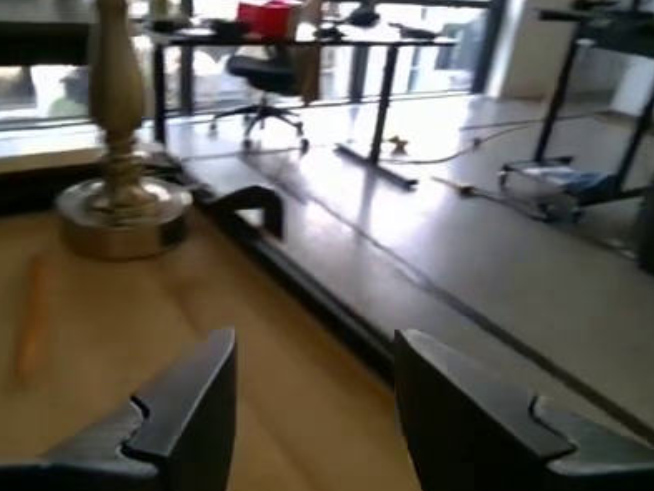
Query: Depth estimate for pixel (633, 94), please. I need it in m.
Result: 4.584 meters.
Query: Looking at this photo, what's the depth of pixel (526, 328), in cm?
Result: 196.0 centimeters.
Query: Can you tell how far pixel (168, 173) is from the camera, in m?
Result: 0.620 meters.
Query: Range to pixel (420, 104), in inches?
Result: 183.3 inches.
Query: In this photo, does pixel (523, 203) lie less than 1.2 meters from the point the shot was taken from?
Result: No.
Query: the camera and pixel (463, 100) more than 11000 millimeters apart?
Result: No.
